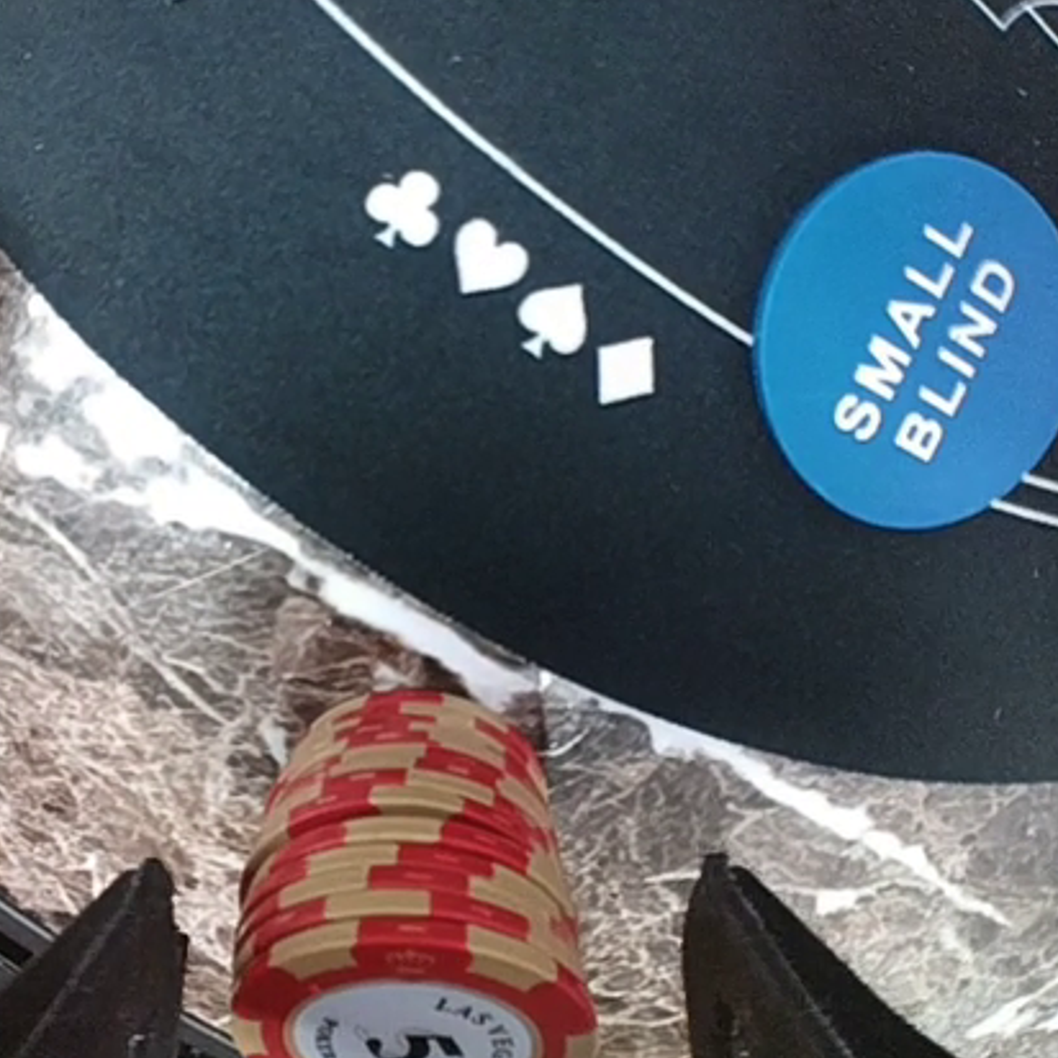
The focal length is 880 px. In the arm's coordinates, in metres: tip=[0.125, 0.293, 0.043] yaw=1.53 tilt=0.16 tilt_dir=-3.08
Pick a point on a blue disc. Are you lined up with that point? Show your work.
Blue disc: pixel (920, 314)
Going straight down, the gripper lands at: (434, 917)
Offset right in the picture ~ 0.060 m
Offset up in the picture ~ 0.068 m
Picture right, in the arm's axes = (cos(yaw), sin(yaw)) = (cos(1.53), sin(1.53)) = (0.041, 0.999)
Picture up, in the arm's axes = (-sin(yaw), cos(yaw)) = (-0.999, 0.041)
Move = offset right * picture right + offset up * picture up = 0.060 * (0.041, 0.999) + 0.068 * (-0.999, 0.041) = (-0.065, 0.063) m
New position = tip + move = (0.125, 0.293) + (-0.065, 0.063) = (0.060, 0.356) m
Distance to move = sqrt((-0.065)**2 + 0.063**2) = 0.091 m
Lined up (within 0.02 m)? 0.091 >= 0.02, so no
